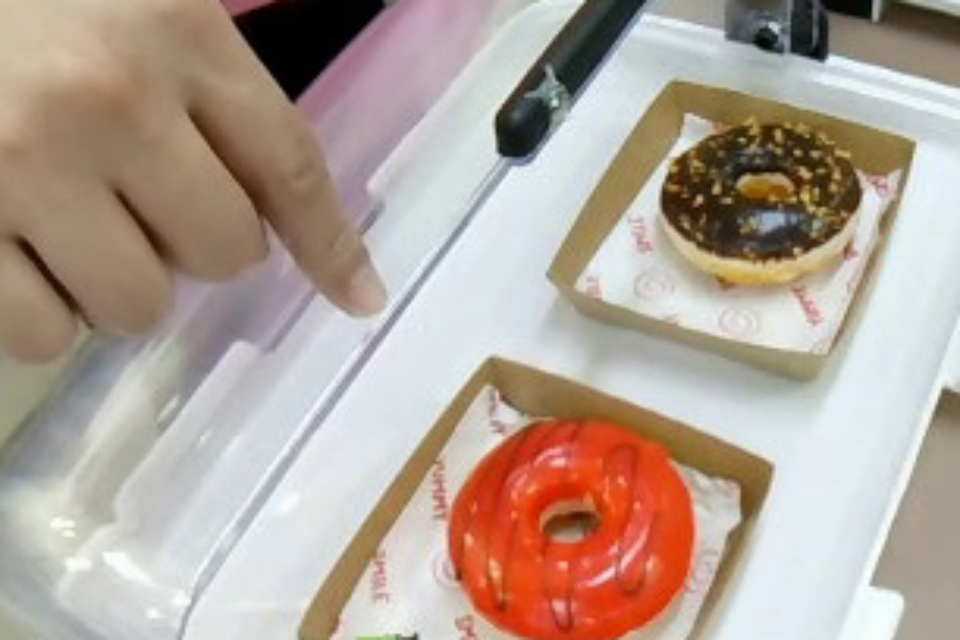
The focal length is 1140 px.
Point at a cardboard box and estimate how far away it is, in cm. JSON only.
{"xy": [880, 152], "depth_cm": 55.6}
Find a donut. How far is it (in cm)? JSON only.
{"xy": [560, 581], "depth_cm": 39.8}
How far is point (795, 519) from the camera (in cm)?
44.8
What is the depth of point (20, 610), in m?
0.281
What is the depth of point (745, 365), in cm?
49.5
